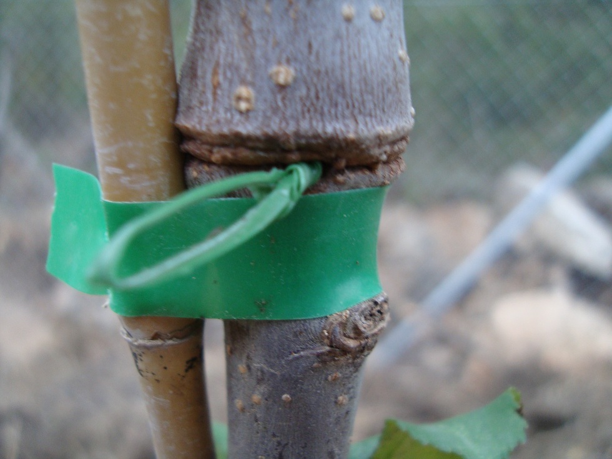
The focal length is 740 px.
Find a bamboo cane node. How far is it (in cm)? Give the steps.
Position in the image: (155, 340)
Edges: (123, 337), (198, 338)
Apparent size = √((198 − 123)² + (338 − 337)²) = 75 px
True size ≈ 1.1 cm
Distance = focal length × true size / apparent size = 740 × 1.1 / 75 = 10.9 cm
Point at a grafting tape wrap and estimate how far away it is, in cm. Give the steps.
Position in the image: (217, 257)
Edges: (49, 245), (374, 250)
Apparent size = √((374 − 49)² + (250 − 245)²) = 325 px
True size ≈ 4.3 cm
Distance = focal length × true size / apparent size = 740 × 4.3 / 325 = 9.8 cm
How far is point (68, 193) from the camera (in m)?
0.109
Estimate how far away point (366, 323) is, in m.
0.102
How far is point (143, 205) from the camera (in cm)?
9.5
